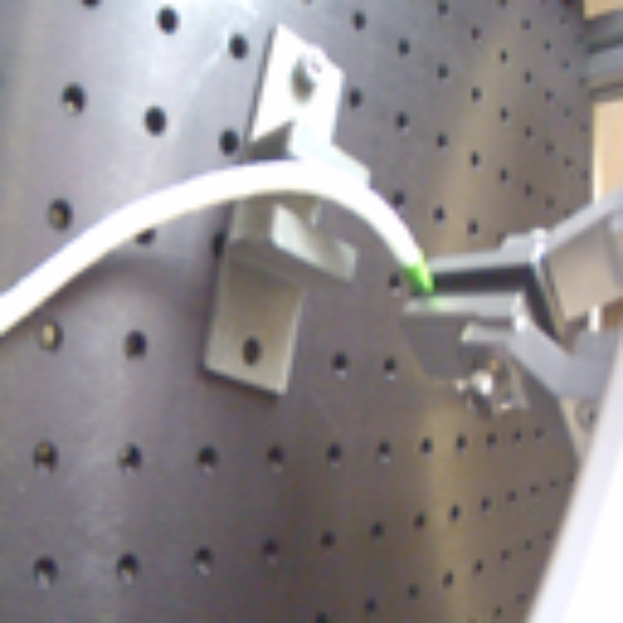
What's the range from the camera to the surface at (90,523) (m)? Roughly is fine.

0.13 metres

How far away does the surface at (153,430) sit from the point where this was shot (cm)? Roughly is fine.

14 centimetres

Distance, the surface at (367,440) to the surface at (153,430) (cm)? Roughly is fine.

8 centimetres

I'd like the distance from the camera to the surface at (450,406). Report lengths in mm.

224 millimetres

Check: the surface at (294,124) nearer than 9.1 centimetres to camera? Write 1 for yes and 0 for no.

0

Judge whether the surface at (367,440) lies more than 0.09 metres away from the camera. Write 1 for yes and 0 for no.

1

